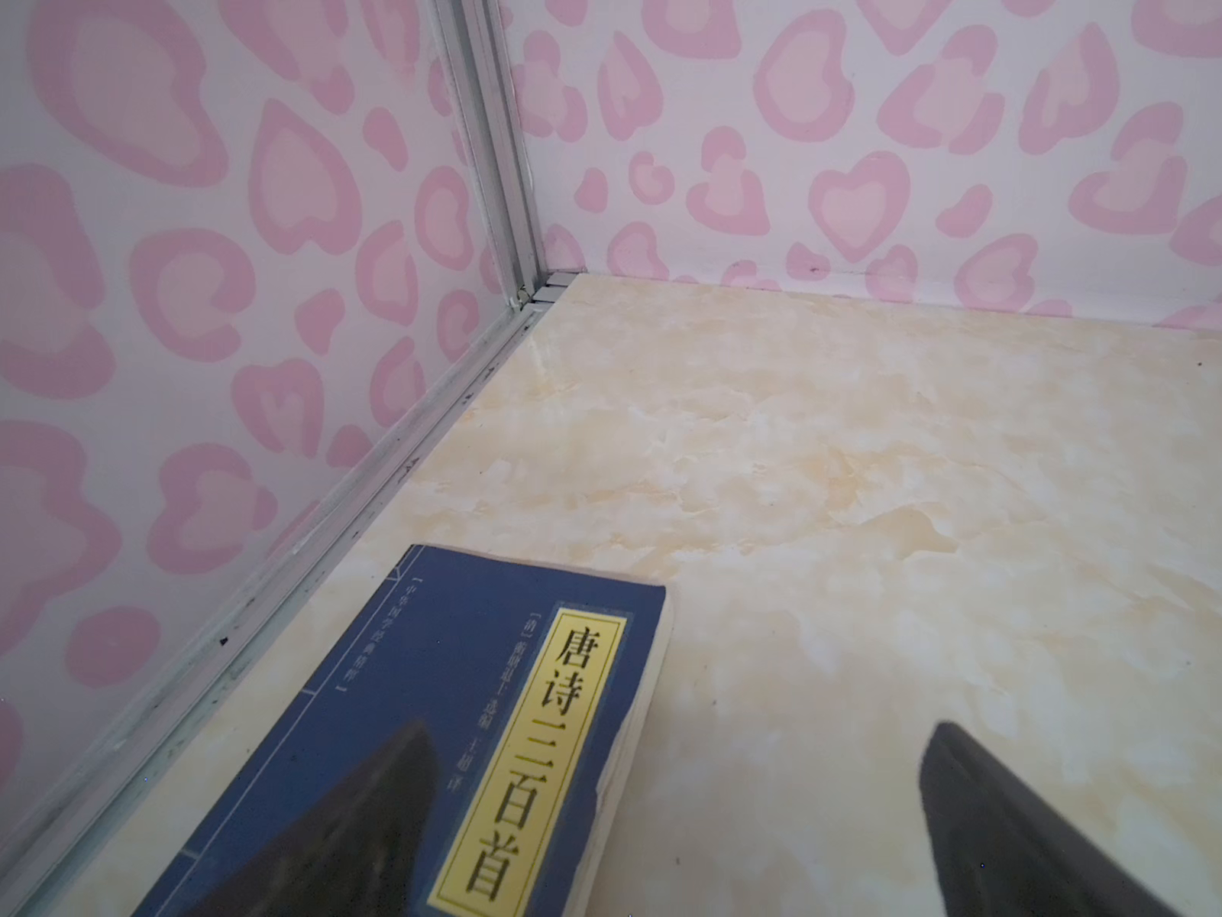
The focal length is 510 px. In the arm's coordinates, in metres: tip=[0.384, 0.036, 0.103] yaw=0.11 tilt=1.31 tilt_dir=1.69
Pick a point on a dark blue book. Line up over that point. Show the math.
Dark blue book: pixel (427, 791)
Going straight down, the gripper lands at: (678, 885)
Error right in the picture ≈ -0.045 m
Error up in the picture ≈ -0.004 m
Picture right, in the arm's axes = (cos(yaw), sin(yaw)) = (cos(0.11), sin(0.11)) = (0.994, 0.110)
Picture up, in the arm's axes = (-sin(yaw), cos(yaw)) = (-0.110, 0.994)
Move = error right · picture right + error up · picture up = -0.045 · (0.994, 0.110) + (-0.004) · (-0.110, 0.994) = (-0.044, -0.009) m
New position = tip + move = (0.384, 0.036) + (-0.044, -0.009) = (0.340, 0.027) m
Distance to move = √((-0.044)² + (-0.009)²) = 0.045 m
Lined up before moving (within 0.02 m)? 0.045 ≥ 0.02, so no
